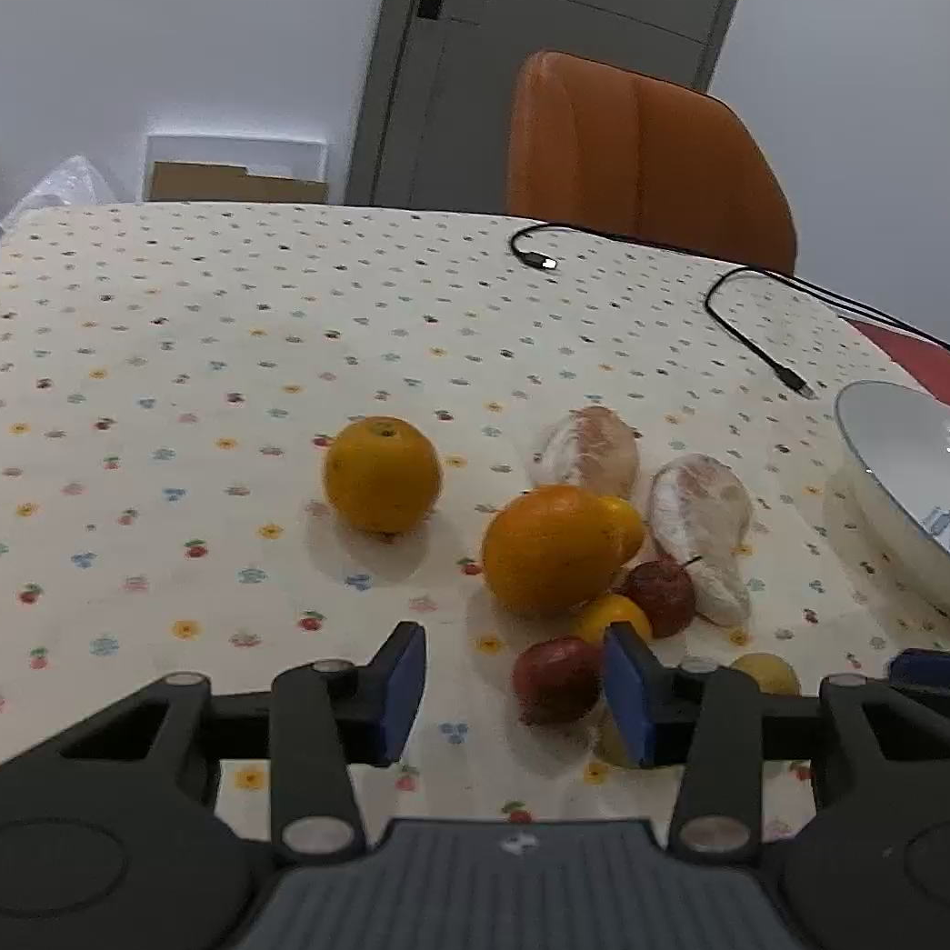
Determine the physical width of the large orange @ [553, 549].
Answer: 0.04 metres
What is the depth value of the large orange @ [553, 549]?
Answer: 0.19 metres
